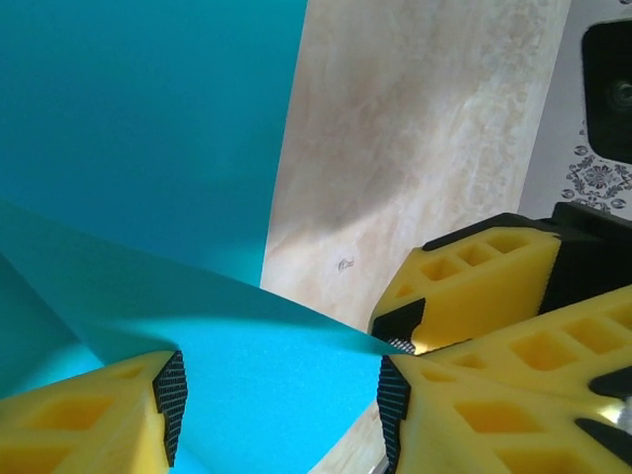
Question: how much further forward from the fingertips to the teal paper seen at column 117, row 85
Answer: About 2.3 cm

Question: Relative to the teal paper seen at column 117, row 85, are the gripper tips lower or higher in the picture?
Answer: Lower

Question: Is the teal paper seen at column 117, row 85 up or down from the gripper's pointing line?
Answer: Up

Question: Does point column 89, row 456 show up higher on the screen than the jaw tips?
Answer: No

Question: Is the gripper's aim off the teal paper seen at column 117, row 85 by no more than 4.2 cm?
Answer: No

